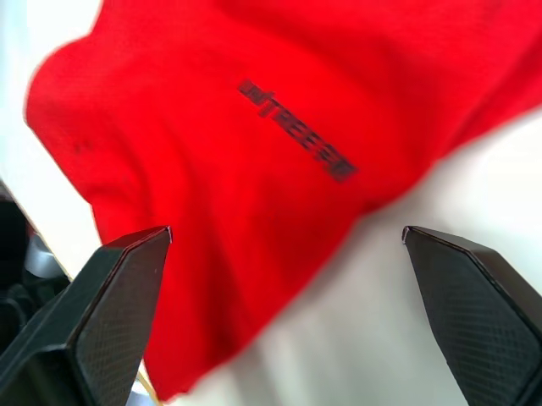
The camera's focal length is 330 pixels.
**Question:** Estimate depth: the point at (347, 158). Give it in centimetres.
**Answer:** ~10.1 centimetres

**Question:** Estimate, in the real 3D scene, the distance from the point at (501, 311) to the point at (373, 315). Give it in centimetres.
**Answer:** ~4.6 centimetres

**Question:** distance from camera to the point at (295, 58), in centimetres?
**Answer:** ~11.6 centimetres

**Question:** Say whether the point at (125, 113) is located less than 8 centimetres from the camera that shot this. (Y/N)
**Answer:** N

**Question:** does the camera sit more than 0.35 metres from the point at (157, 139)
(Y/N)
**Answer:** N

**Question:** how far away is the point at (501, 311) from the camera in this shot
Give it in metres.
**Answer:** ~0.061 metres

